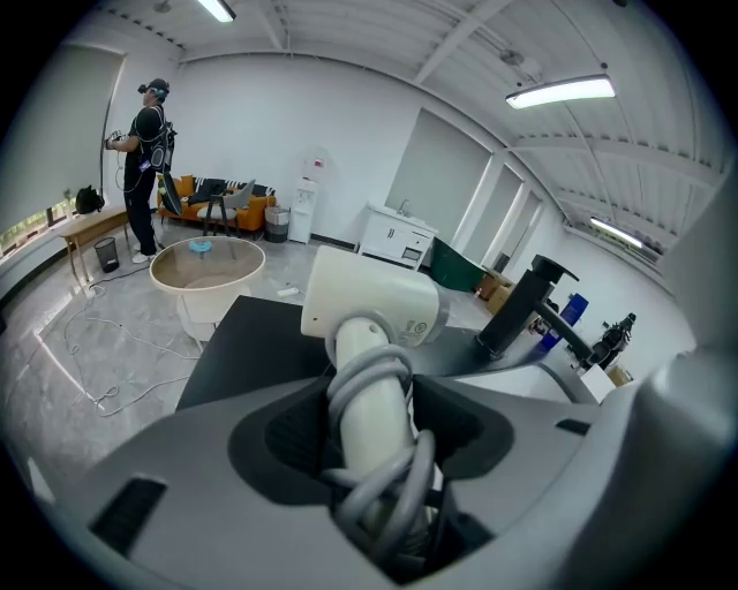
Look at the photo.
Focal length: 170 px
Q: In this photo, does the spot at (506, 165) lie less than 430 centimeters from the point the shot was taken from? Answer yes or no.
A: Yes.
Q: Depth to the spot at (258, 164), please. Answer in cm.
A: About 182.3 centimeters.
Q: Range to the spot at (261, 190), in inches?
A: About 77.8 inches.
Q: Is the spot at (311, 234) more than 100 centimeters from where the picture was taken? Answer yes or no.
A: Yes.
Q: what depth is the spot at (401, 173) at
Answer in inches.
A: About 90.2 inches.
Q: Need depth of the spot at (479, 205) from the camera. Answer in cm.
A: About 261.5 centimeters.
